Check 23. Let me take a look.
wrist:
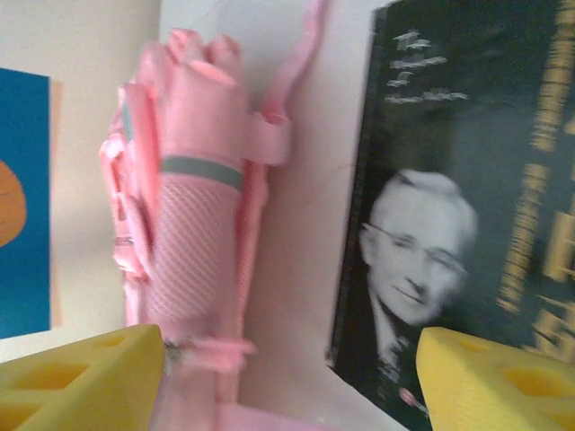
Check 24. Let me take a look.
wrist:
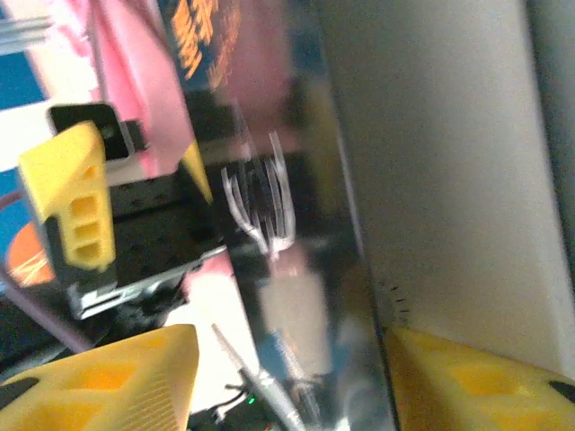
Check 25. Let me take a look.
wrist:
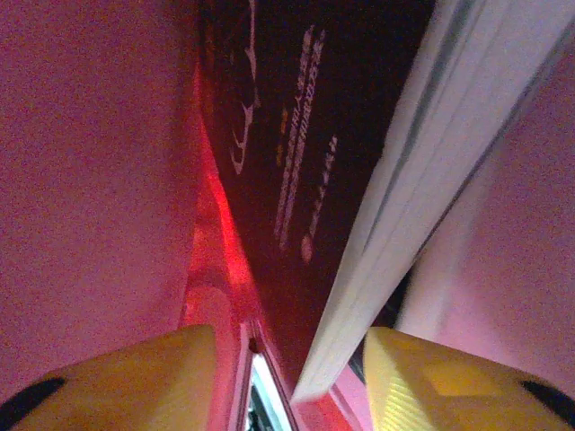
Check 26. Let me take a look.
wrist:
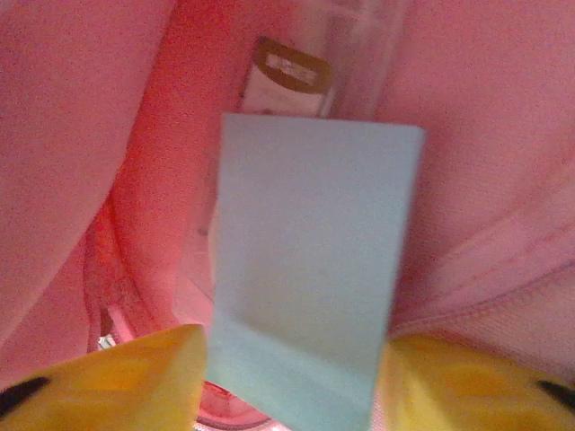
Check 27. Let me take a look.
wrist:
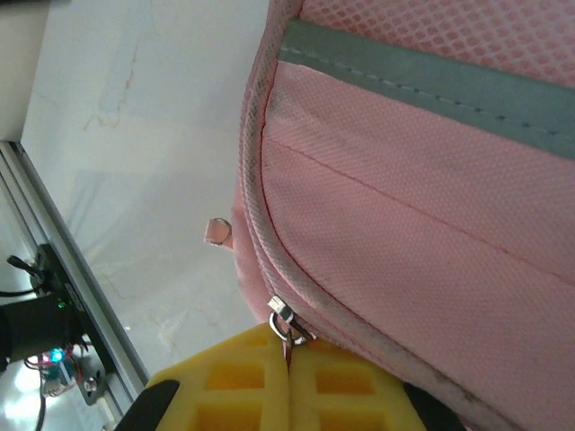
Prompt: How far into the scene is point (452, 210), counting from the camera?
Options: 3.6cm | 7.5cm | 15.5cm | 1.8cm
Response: 7.5cm

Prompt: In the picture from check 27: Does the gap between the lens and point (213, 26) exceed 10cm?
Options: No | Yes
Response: Yes

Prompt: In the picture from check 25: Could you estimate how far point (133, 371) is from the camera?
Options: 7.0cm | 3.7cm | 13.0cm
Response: 7.0cm

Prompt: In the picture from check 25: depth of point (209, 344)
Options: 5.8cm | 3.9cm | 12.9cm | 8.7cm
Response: 8.7cm

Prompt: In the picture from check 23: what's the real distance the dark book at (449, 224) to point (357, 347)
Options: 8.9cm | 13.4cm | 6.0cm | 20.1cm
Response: 8.9cm

